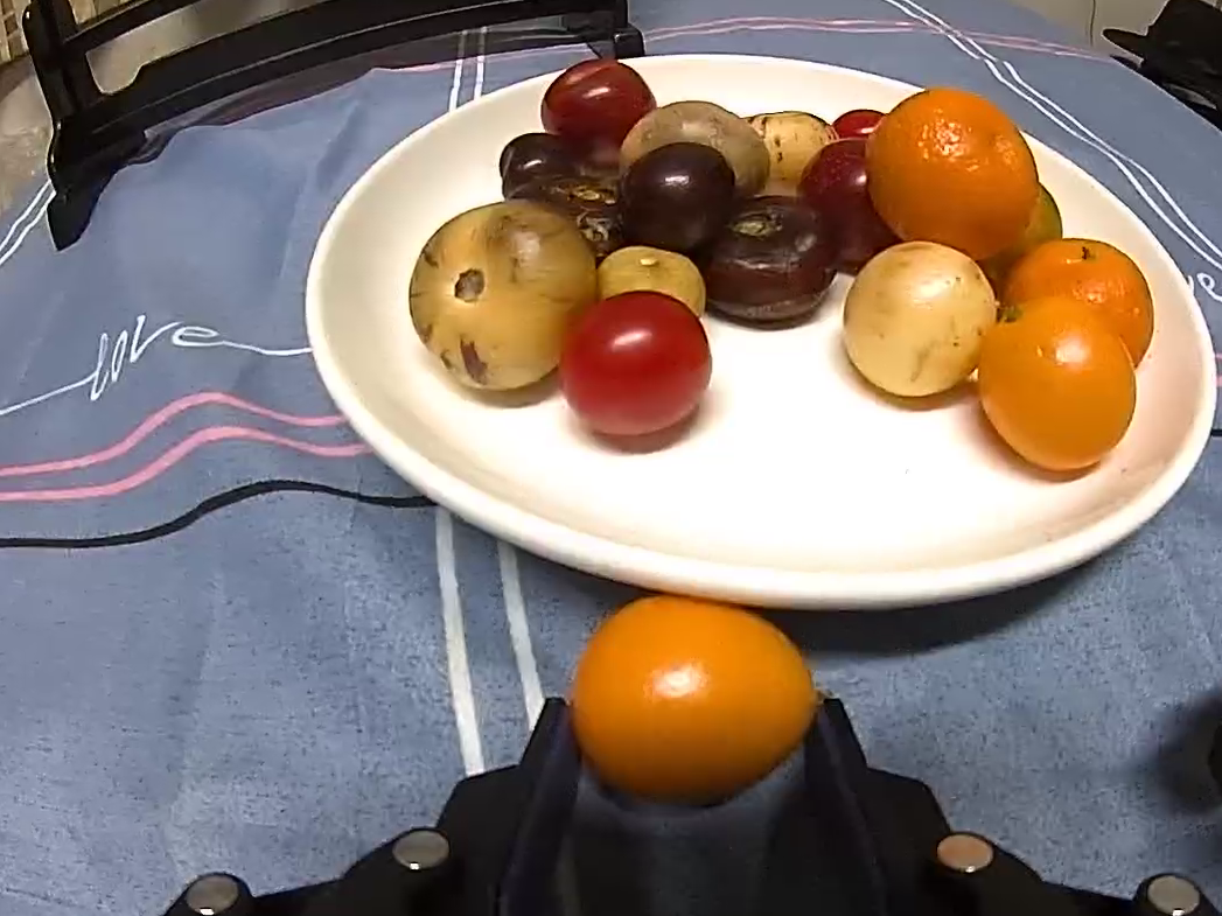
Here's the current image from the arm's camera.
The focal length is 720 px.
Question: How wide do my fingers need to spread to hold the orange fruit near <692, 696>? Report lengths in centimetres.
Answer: 3.8 cm

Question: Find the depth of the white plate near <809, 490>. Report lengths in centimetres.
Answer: 15.6 cm

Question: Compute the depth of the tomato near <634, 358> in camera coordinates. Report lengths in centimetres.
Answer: 14.4 cm

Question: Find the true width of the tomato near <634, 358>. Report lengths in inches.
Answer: 1.3 in

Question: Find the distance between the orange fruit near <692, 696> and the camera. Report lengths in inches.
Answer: 4.1 in

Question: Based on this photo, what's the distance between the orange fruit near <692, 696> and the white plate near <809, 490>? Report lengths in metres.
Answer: 0.067 m

